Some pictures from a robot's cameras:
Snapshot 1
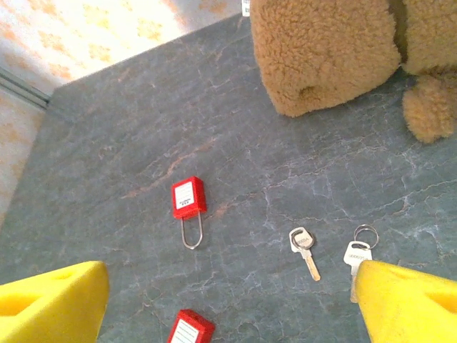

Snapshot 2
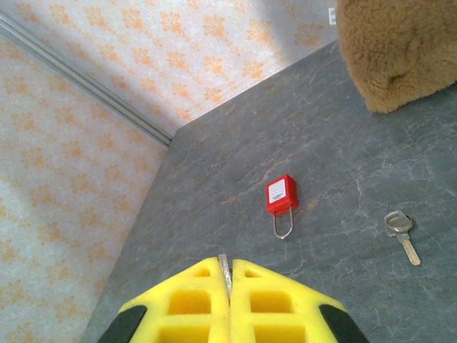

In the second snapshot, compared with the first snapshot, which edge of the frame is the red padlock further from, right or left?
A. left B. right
A
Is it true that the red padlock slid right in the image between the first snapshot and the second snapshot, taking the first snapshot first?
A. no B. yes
B
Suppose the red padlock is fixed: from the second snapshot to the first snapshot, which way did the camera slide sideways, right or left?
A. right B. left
A
